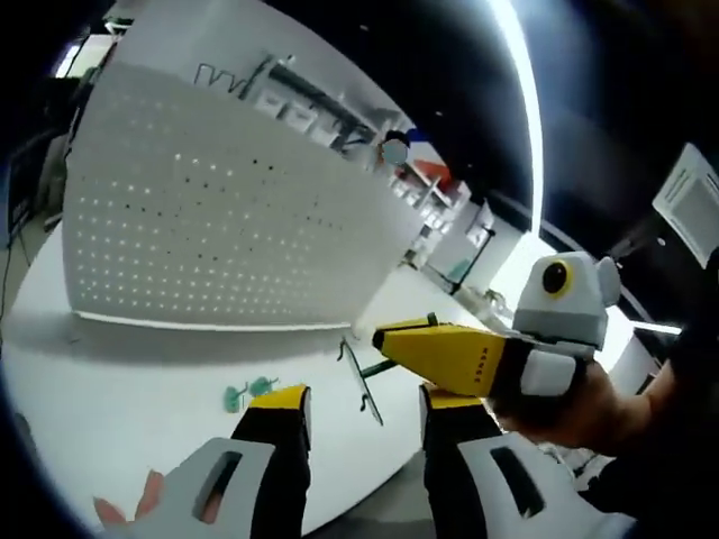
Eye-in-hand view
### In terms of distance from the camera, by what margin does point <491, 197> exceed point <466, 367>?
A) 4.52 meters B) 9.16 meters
A

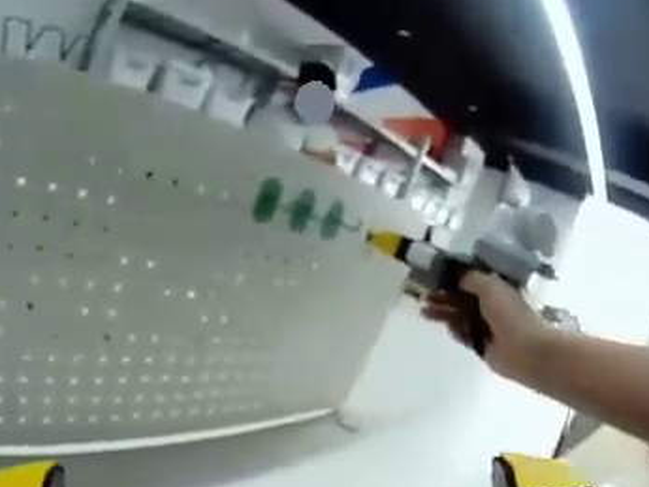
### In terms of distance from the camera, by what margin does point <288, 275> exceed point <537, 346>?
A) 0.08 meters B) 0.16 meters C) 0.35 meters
B

